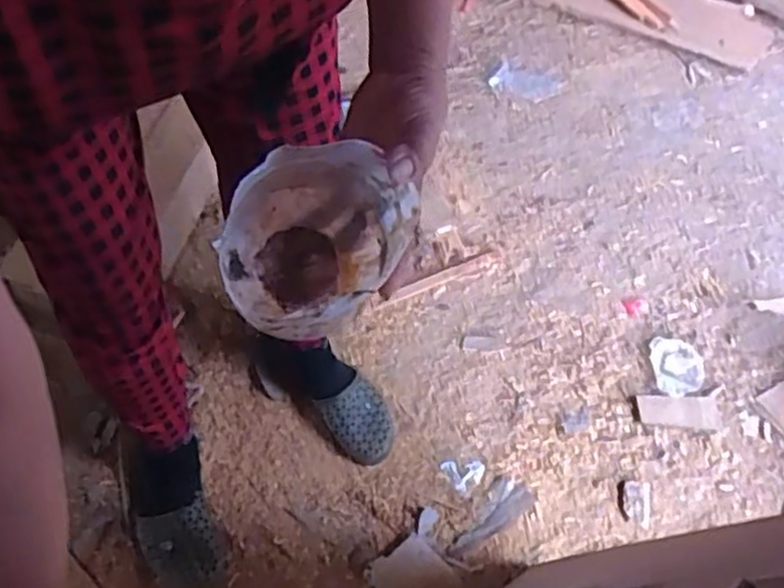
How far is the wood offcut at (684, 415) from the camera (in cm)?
104.5
